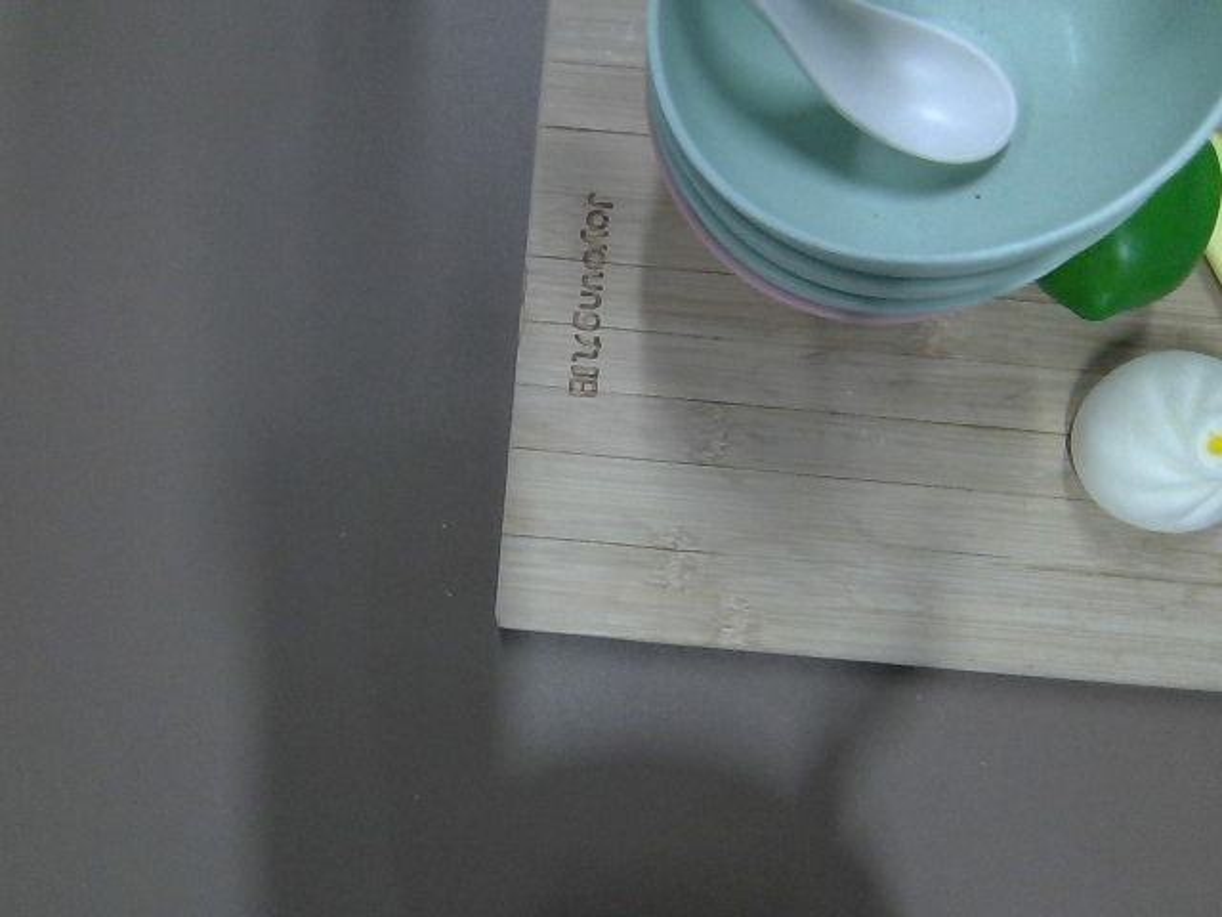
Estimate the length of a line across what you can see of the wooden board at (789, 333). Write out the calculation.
Actual span ≈ 21.1 cm
Endpoints: (524, 310), (1117, 363)
Span in pixels = √((1117 - 524)² + (363 - 310)²) = 595 px
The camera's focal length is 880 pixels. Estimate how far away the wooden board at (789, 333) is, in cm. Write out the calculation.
Distance from the camera = focal length × actual span / span in pixels = 880 × 21.1 / 595 = 31.2 cm
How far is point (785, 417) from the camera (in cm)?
31.3
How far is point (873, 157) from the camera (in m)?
0.256
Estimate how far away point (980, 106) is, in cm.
24.5
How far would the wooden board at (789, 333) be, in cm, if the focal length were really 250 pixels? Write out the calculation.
Distance from the camera = focal length × actual span / span in pixels = 250 × 21.1 / 595 = 8.9 cm
